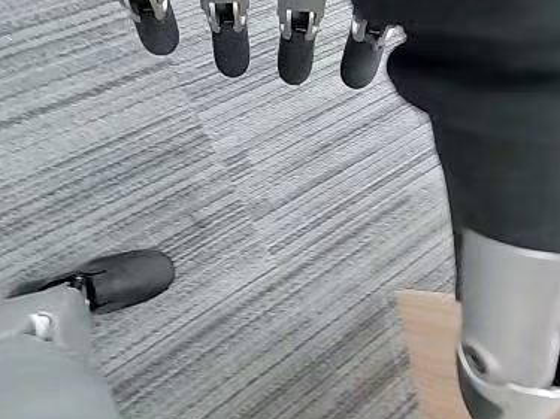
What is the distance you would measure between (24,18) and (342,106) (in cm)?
42.7

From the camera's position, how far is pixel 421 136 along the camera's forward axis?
741mm

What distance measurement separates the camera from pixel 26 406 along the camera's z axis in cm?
18.5

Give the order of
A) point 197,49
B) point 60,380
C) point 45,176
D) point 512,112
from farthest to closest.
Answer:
point 197,49 > point 45,176 > point 60,380 > point 512,112

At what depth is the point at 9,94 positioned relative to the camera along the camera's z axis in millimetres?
504

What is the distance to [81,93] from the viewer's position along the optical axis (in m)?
0.537

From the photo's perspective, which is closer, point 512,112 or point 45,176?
point 512,112

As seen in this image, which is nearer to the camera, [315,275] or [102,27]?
[102,27]

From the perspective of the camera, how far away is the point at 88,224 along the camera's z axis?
0.527 m

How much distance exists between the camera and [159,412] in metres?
0.538

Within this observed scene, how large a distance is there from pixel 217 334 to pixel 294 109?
0.322m

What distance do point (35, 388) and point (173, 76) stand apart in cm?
45.8

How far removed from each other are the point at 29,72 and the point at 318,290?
0.447 m

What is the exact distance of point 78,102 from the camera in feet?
1.753

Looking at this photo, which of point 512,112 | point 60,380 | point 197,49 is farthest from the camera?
point 197,49

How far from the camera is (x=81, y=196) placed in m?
0.526

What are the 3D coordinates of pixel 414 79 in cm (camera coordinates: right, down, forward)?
(1.7, -1.7, 5.9)

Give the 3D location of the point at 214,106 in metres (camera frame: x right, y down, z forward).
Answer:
(-0.087, -0.137, 0.607)

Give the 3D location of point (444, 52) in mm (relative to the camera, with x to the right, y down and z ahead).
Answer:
(19, -19, 55)

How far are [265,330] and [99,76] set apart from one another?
0.375 meters

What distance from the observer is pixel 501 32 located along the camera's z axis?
48 millimetres

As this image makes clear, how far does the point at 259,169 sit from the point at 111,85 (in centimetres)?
21.3
